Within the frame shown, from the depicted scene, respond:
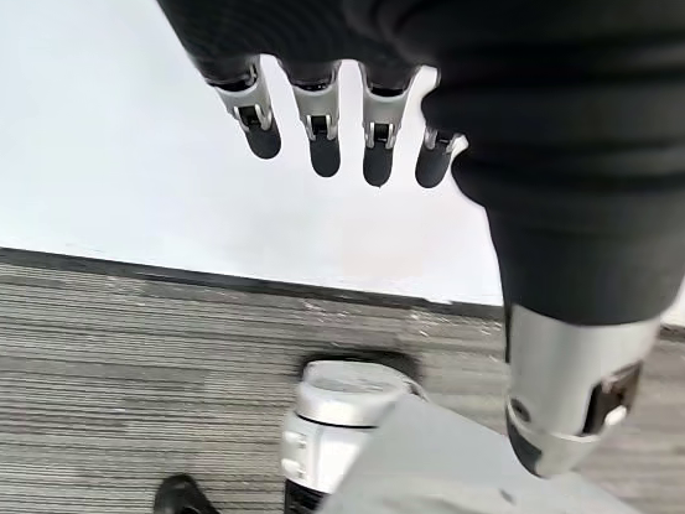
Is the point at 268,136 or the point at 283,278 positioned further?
the point at 283,278

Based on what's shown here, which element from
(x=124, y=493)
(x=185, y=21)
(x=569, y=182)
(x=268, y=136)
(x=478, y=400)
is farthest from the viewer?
(x=478, y=400)

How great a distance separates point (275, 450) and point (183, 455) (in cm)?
12.4

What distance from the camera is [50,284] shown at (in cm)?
53.8

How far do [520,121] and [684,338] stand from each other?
89.6 cm

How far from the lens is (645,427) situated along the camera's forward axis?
63.7cm

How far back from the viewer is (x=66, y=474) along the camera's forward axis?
498mm

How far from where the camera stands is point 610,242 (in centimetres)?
5.3

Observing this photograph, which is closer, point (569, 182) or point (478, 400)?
point (569, 182)

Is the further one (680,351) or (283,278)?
(680,351)

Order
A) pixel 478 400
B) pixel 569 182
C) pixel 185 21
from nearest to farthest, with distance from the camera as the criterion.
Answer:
1. pixel 569 182
2. pixel 185 21
3. pixel 478 400

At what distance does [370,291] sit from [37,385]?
18.15 inches

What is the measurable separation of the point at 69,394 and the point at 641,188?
0.640 m

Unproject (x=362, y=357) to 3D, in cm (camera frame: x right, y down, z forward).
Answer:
(3.0, 15.1, 57.3)

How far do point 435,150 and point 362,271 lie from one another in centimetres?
37.1

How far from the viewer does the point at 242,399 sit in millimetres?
545

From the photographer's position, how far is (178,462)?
20.54 inches

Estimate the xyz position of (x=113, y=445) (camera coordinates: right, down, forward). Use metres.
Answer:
(-0.305, 0.251, 0.511)

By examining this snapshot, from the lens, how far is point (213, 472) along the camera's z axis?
52.6cm

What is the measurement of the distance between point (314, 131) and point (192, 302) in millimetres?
449

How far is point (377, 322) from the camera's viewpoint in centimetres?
59.3

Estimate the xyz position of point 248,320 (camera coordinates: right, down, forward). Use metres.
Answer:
(-0.138, 0.092, 0.564)

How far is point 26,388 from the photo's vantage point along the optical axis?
1.665ft
